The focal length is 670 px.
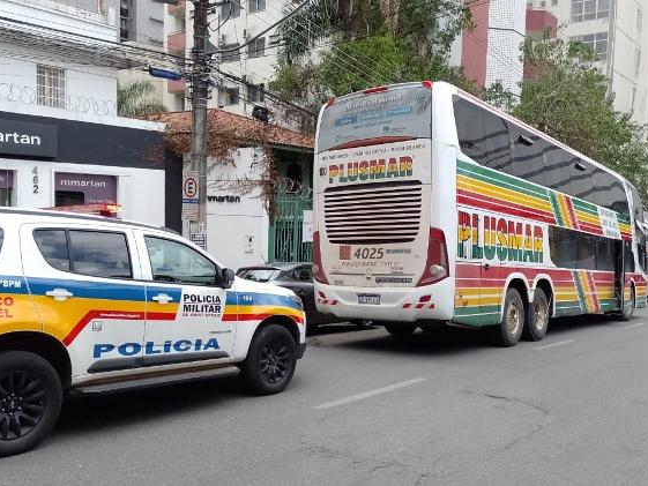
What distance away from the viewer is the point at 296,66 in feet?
74.7

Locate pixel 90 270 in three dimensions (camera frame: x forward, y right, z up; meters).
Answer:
(5.58, -1.96, -0.23)

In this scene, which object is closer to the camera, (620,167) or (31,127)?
(31,127)

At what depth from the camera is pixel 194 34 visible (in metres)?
13.9

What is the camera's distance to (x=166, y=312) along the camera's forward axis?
240 inches

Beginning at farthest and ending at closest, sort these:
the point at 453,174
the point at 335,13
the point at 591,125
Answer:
the point at 591,125
the point at 335,13
the point at 453,174

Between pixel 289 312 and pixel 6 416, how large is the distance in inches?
127

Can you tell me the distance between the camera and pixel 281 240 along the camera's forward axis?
1902 centimetres

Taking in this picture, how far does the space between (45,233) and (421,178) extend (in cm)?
586

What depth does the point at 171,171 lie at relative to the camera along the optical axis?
1791 centimetres

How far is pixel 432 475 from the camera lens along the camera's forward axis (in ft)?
16.0

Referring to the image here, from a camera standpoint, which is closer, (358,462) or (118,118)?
(358,462)

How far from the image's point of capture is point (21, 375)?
5052mm

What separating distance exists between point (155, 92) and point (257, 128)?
25.7 m

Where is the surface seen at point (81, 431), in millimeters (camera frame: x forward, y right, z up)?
(5792, -2112, -1639)

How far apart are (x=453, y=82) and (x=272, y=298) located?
18015mm

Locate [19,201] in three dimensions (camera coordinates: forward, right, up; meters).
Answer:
(14.57, -6.68, 0.91)

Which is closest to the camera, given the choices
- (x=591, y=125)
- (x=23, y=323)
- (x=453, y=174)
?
(x=23, y=323)

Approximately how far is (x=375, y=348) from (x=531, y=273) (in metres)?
3.36

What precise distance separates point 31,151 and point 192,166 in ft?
14.0

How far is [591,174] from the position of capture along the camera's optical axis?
15314 mm

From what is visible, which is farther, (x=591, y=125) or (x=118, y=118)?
(x=591, y=125)

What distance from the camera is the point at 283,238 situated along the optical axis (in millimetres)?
19070
